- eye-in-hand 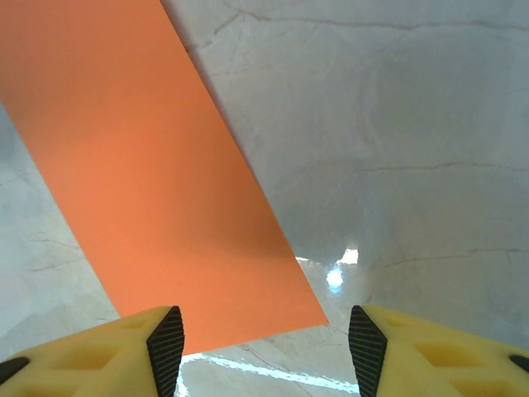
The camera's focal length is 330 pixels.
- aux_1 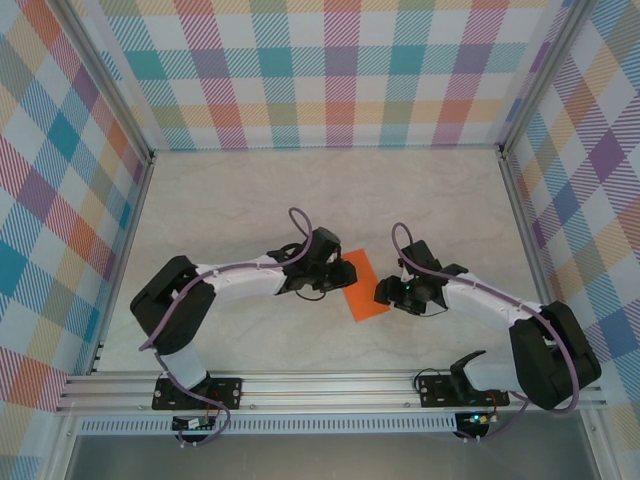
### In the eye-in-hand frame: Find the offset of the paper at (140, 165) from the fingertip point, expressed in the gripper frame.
47 mm left, 30 mm up, 48 mm forward

